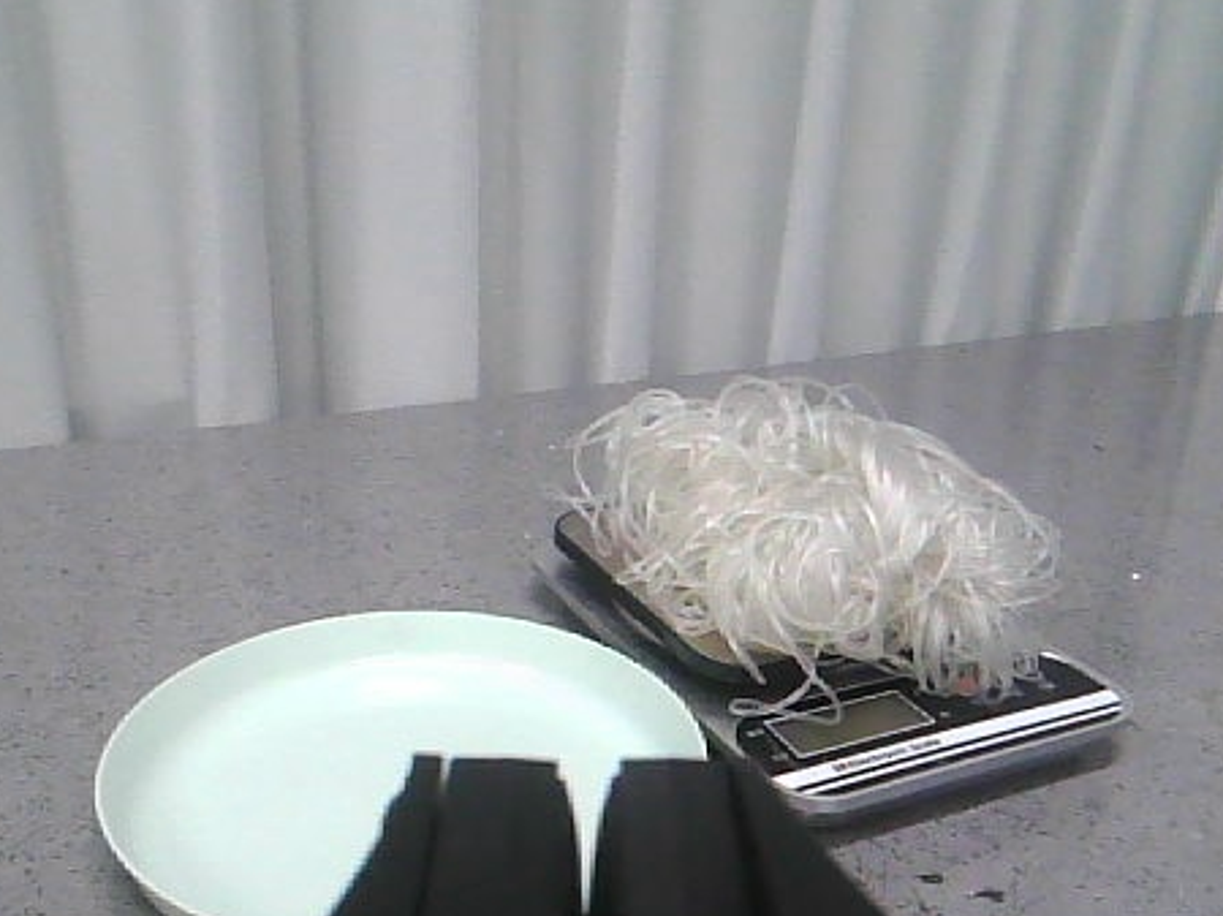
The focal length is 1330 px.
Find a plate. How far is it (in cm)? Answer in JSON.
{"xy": [248, 778], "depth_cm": 42.5}
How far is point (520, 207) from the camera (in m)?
0.818
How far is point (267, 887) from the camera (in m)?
0.376
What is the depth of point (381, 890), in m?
0.092
